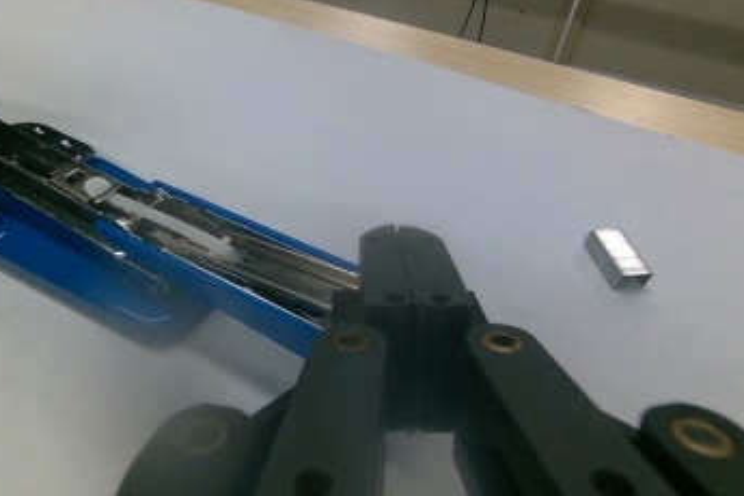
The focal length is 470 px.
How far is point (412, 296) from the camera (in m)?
0.080
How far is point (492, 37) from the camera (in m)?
1.316
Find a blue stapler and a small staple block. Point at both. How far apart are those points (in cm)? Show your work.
Blue stapler: pixel (128, 246), depth ≈ 14.1 cm
Small staple block: pixel (624, 268), depth ≈ 17.0 cm
Difference across the image ≈ 16.7 cm
Depth difference = 17.0 − 14.1 = 2.9 cm
Total distance = √(difference across the image² + depth difference²) = √(16.7² + 2.9²) = 16.9 cm
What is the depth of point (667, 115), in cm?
30.6
